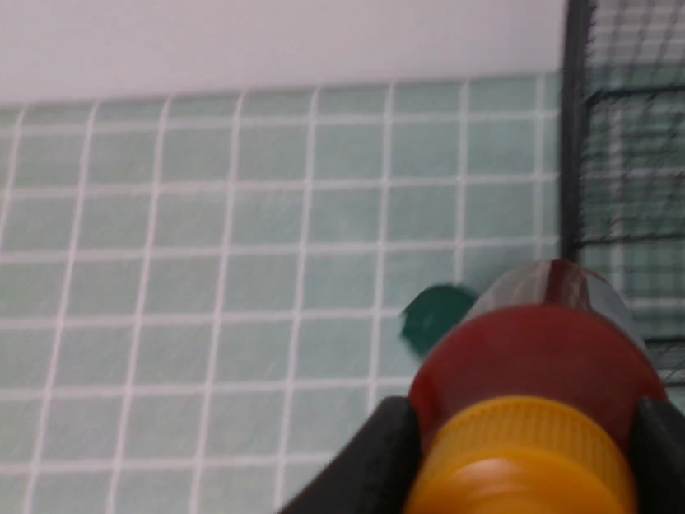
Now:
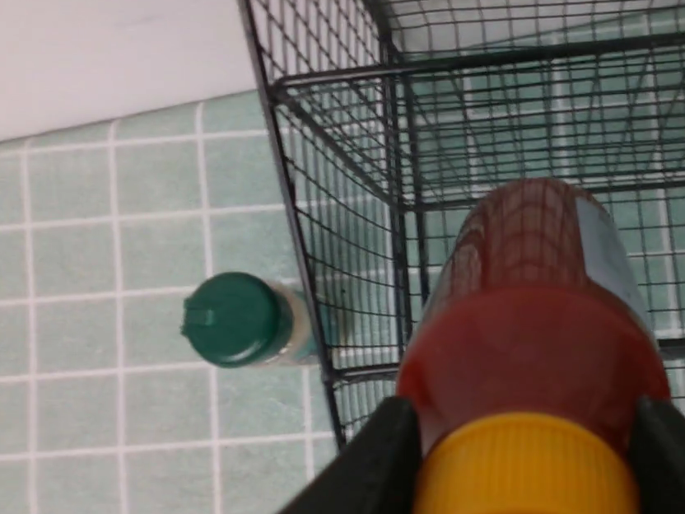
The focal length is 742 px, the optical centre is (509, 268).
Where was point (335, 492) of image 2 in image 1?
on the gripper
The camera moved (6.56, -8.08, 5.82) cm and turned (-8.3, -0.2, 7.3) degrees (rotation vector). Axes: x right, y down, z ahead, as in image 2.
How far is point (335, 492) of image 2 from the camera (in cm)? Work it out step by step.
In image 1: it moves with the camera, so can't triangulate
Depth by eye ≈ 8.6 cm
